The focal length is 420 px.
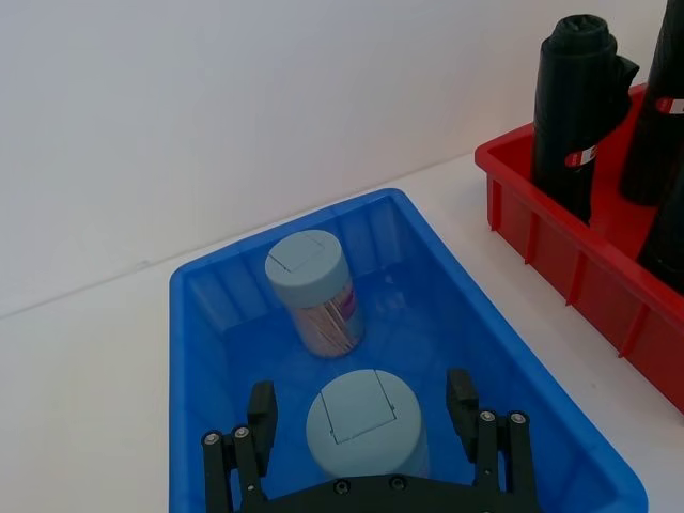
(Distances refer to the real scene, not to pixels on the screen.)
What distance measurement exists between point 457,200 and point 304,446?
0.258 m

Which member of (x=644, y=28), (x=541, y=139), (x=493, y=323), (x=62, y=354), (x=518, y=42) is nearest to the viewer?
(x=493, y=323)

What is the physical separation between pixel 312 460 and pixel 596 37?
0.281 meters

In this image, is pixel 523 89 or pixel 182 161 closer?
pixel 182 161

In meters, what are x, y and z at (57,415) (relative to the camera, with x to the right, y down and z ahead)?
(-0.215, 0.124, 0.313)

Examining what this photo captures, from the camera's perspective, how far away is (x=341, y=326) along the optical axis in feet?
0.889

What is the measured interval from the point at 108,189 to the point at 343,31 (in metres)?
0.242

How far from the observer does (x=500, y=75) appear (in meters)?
0.409

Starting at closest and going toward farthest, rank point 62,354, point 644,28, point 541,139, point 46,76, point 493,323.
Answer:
1. point 493,323
2. point 541,139
3. point 46,76
4. point 62,354
5. point 644,28

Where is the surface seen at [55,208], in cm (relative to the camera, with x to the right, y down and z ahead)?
(-25.0, -3.6, 36.2)

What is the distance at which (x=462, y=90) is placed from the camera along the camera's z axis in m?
0.408

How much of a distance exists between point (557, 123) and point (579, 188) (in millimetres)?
53

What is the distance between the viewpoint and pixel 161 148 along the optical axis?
1.171ft

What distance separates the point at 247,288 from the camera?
0.314 metres

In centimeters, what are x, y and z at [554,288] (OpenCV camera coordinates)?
(15.2, 2.7, 30.3)

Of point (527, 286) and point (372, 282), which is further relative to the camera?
point (372, 282)

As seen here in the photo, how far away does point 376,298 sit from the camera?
327mm

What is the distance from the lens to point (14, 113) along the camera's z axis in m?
0.310

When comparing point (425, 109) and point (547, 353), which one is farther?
point (425, 109)

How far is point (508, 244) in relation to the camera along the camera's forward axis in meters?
0.344

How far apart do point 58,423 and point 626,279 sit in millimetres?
385

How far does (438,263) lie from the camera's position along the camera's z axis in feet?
0.816

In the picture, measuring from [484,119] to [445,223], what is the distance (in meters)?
0.136
